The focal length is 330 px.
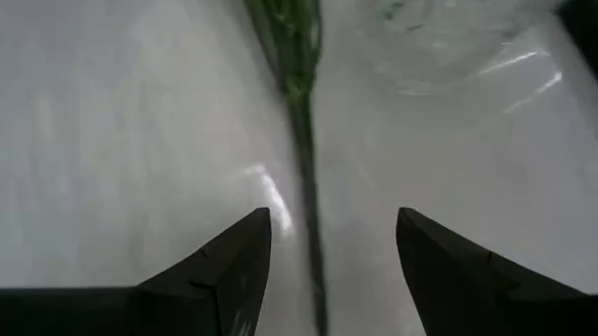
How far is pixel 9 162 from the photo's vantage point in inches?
4.58

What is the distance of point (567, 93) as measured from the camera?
168 millimetres

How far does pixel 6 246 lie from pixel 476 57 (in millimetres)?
211

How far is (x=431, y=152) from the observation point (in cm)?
14.6

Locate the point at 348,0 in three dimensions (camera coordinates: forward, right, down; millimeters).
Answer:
(158, 24, -81)

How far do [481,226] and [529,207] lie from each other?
0.092ft

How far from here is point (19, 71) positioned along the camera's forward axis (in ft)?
0.408

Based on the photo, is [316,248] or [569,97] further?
[569,97]

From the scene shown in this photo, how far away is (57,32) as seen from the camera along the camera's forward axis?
0.130 meters

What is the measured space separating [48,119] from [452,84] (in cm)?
17.3

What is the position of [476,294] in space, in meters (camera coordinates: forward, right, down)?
(0.063, 0.035, 0.025)

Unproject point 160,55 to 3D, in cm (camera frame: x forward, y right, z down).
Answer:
(13.5, -5.7, -4.6)

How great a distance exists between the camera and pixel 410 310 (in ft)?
0.417

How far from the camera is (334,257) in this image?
0.127 metres

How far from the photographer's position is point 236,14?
0.478 ft

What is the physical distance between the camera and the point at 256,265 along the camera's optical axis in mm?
84

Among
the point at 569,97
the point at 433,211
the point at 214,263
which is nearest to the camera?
the point at 214,263

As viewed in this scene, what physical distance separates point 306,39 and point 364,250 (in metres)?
0.092

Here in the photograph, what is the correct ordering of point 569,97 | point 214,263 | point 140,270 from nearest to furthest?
point 214,263, point 140,270, point 569,97

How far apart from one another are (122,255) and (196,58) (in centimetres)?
8.2

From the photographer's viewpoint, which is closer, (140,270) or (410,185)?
(140,270)

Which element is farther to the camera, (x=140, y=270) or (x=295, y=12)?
(x=295, y=12)

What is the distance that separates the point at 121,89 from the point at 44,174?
1.63 inches
